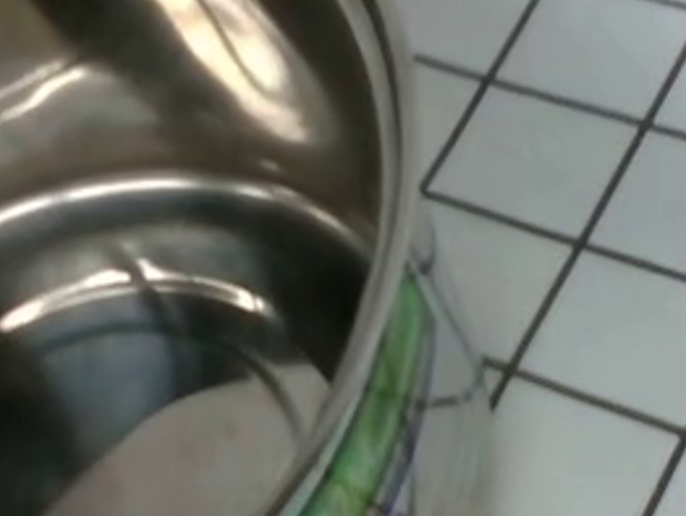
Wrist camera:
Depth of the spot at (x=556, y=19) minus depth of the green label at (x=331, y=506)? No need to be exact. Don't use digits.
twenty-one centimetres
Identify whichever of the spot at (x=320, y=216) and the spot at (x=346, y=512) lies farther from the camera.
the spot at (x=320, y=216)
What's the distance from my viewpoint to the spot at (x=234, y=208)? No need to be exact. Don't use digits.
forty-two centimetres
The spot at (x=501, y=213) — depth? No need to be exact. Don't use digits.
forty-four centimetres
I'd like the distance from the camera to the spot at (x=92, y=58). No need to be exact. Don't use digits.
forty-one centimetres
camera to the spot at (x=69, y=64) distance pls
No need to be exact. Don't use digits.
forty-one centimetres
